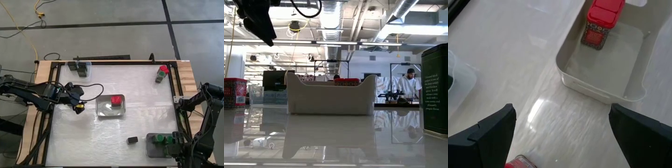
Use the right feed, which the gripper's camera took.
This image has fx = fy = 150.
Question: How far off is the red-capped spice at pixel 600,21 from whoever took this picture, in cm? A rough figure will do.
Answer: approximately 24 cm

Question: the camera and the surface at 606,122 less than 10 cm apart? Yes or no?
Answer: no

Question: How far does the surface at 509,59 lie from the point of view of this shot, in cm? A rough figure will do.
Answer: approximately 32 cm

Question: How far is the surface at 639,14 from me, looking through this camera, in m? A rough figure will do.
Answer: approximately 0.30 m

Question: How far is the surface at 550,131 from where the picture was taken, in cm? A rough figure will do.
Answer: approximately 27 cm

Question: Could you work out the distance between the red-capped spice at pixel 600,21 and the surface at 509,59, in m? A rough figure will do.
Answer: approximately 0.19 m

